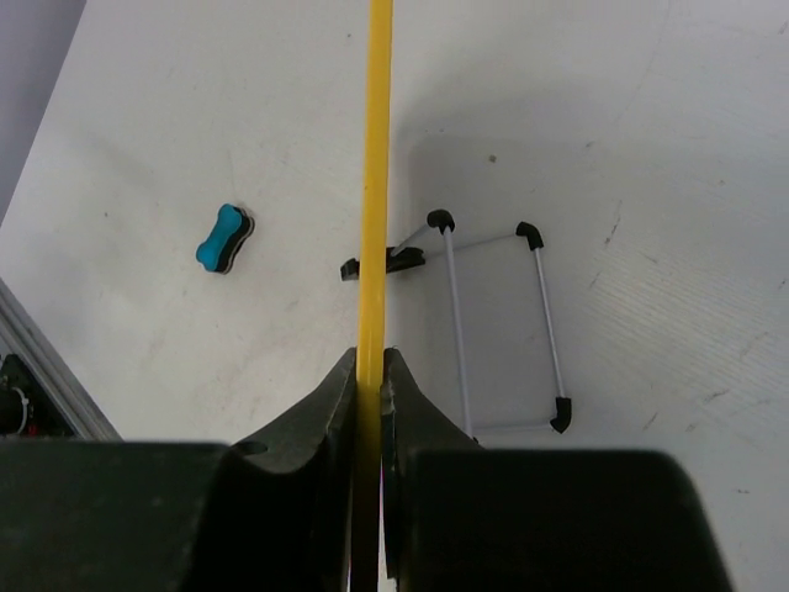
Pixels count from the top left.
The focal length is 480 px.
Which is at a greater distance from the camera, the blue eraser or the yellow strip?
blue eraser

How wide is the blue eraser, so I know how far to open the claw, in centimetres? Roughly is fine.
4

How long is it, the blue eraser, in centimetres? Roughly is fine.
8

